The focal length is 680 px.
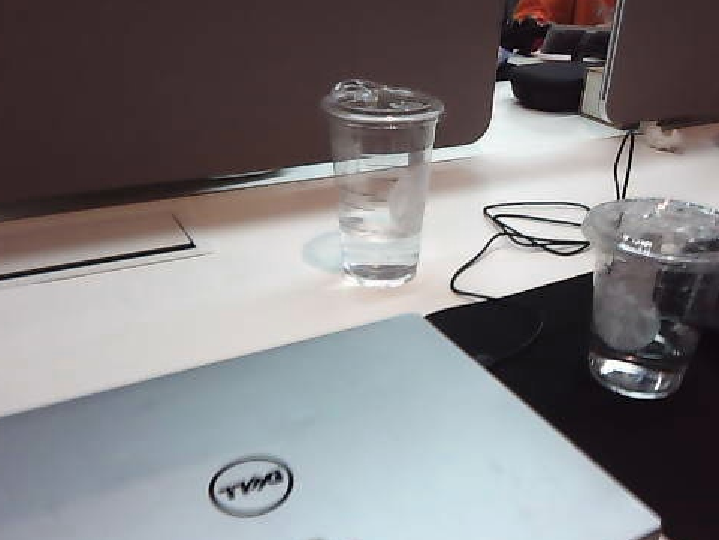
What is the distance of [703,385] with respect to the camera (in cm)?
43.4

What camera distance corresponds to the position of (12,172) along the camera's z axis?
0.66 metres

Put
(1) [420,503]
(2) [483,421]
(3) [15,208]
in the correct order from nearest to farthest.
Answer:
1. (1) [420,503]
2. (2) [483,421]
3. (3) [15,208]

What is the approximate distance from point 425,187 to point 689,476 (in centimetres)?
29.2

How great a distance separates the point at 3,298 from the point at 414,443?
364 mm

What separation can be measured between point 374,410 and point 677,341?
0.619 feet

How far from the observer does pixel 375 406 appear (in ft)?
1.27

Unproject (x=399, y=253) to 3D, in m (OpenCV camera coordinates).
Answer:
(0.033, -0.014, 0.558)

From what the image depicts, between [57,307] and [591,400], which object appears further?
[57,307]

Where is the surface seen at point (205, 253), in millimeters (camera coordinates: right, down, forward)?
(-138, -15, 623)

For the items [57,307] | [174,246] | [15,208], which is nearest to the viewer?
[57,307]

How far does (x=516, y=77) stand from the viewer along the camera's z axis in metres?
1.15

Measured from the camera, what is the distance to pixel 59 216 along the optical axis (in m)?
0.70

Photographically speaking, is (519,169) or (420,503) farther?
(519,169)

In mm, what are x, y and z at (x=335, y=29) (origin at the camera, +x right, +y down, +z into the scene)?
(-24, -250, 723)

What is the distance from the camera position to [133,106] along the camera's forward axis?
67.5 cm

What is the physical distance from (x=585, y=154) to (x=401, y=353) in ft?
1.95

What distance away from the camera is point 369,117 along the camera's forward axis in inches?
19.41

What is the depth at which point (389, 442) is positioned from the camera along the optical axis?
14.19 inches

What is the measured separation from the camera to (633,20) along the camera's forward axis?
898mm

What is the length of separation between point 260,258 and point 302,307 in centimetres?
10.0

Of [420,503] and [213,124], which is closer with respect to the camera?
[420,503]

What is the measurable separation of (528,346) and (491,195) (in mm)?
326
